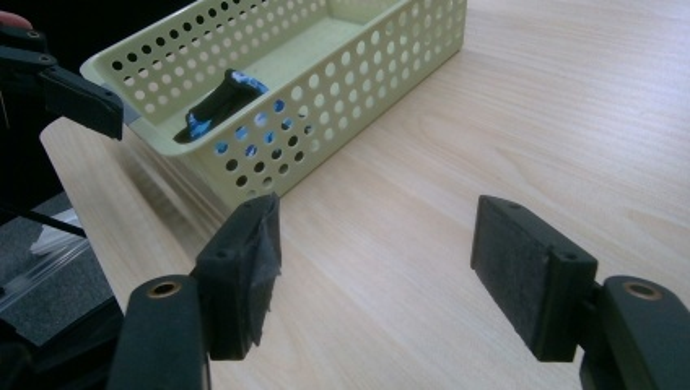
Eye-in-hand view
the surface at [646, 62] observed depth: 27.8 centimetres.
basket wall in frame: True.
